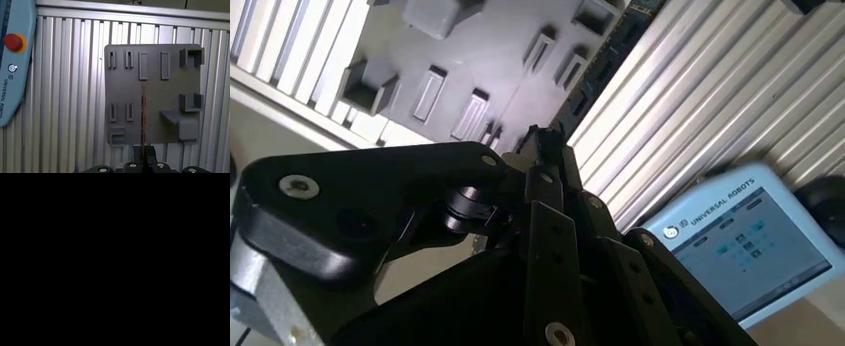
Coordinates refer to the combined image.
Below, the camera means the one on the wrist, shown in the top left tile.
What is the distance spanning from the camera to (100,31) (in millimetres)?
398

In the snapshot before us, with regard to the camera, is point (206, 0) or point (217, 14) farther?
point (206, 0)

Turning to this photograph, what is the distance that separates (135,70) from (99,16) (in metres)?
0.137

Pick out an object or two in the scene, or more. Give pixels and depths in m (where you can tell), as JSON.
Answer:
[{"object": "teach pendant", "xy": [0, 51], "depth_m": 0.374}, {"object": "plate", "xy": [154, 94], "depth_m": 0.391}, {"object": "ram", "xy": [142, 116]}]

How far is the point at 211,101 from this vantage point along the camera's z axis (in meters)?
0.396

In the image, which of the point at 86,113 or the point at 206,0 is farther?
the point at 206,0

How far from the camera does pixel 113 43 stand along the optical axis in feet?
1.303

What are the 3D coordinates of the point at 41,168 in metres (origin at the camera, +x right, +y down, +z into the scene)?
(-0.165, 0.186, 0.415)

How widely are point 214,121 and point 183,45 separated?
0.598 ft

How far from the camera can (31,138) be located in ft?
1.347

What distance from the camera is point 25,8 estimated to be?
14.40 inches

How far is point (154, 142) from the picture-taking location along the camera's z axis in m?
0.397

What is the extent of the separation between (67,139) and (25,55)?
191mm

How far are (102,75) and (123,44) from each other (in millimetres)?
81

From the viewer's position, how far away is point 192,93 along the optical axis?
1.278ft

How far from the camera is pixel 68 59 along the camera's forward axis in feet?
1.314

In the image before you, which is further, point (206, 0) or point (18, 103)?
point (206, 0)

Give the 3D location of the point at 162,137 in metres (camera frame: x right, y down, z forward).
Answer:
(0.105, 0.112, 0.396)
